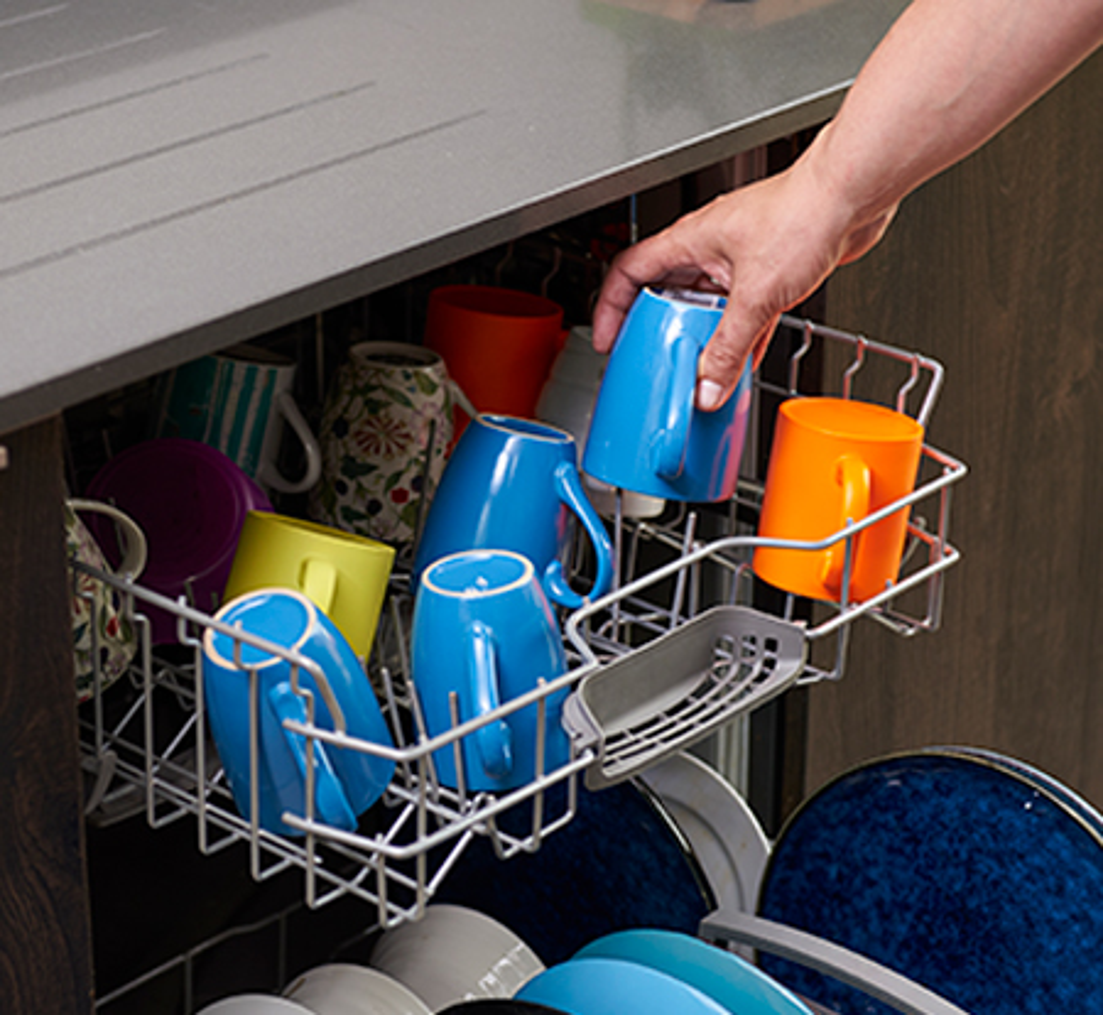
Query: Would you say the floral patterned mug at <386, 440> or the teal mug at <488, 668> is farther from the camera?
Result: floral patterned mug
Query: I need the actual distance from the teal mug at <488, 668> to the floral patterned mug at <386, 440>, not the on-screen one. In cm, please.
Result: 23.7
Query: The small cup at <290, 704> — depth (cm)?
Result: 103.4
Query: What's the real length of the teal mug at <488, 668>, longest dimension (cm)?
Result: 10.5
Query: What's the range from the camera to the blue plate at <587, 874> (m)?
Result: 1.418
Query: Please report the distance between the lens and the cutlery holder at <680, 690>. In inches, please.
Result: 45.3
